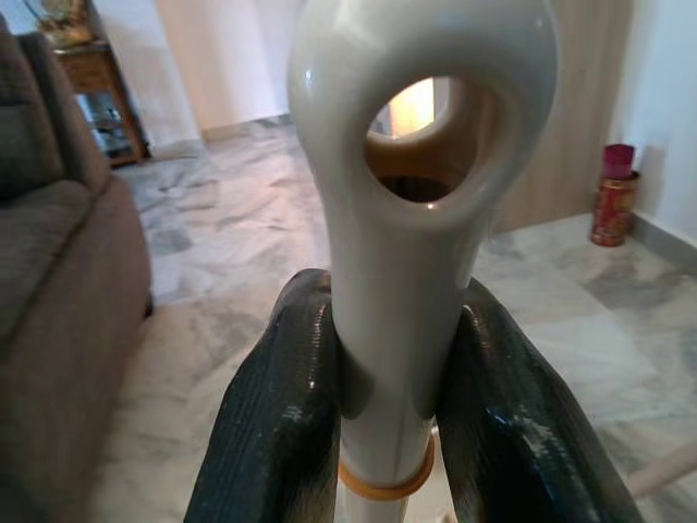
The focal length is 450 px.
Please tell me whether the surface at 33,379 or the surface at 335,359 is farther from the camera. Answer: The surface at 33,379.
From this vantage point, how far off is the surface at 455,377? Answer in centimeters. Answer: Roughly 7.2 centimetres.
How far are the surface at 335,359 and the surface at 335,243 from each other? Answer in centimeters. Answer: Roughly 1.9 centimetres.
